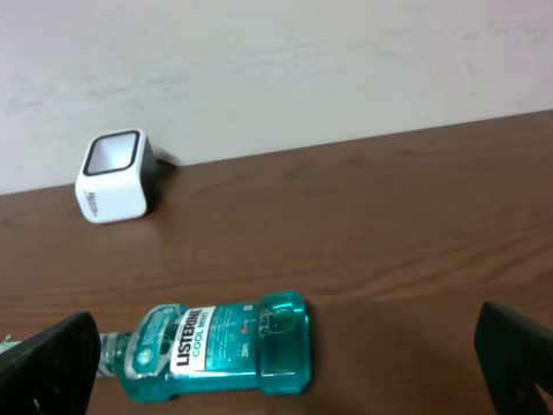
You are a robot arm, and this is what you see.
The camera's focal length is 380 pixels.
relative position of the mouthwash bottle wrt fingertips in gripper coords
31 millimetres to the left, 119 millimetres down, 117 millimetres forward

Do you know how far the fingertips are from the white cube-shaped scanner?
433 millimetres

